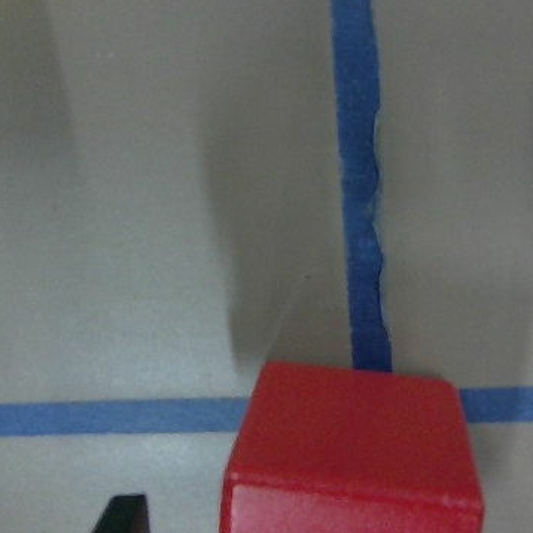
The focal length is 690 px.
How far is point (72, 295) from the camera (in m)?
0.176
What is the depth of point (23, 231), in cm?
17.2
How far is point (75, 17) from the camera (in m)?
0.155
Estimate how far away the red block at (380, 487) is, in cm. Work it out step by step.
Actual span ≈ 4.9 cm
Endpoints: (224, 487), (480, 487)
Apparent span = 480 − 224 = 256 px
Distance = focal length × actual span ÷ apparent span = 690 × 4.9 ÷ 256 = 13.2 cm
